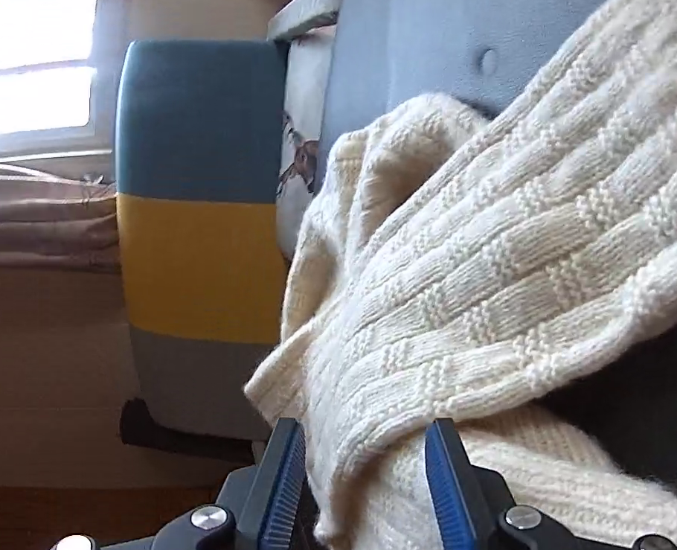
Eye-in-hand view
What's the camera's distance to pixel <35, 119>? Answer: Pixel <35, 119> sits about 1155 mm away.
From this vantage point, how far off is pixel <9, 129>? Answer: 1138 mm.
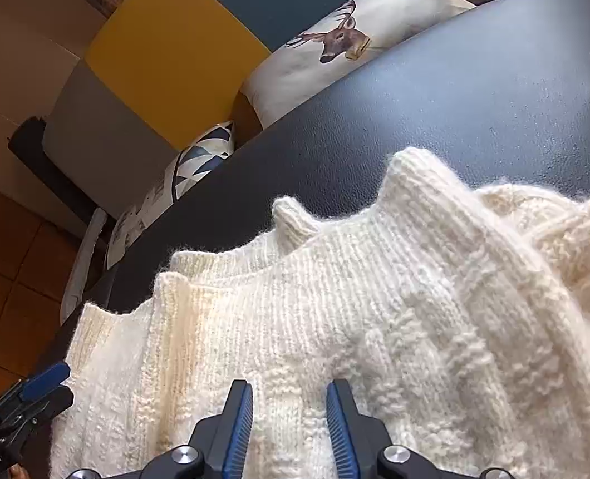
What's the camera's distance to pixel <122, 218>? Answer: Pixel <122, 218> sits about 915 mm away.
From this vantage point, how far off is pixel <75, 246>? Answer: 1465 mm.
